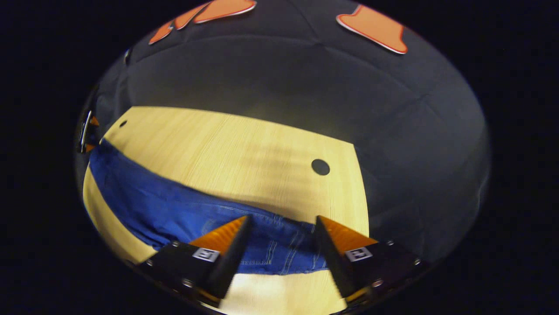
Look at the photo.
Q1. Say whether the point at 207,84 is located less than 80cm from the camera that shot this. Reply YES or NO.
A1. YES

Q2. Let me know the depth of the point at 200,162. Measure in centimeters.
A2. The depth is 31.1cm.

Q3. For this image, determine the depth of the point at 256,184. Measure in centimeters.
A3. Its depth is about 30.5cm.

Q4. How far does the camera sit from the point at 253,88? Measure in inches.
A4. Close to 13.6in.

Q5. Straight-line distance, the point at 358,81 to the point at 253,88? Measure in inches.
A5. 11.6in

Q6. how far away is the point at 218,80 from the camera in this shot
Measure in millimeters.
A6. The camera is 322mm from the point at 218,80.

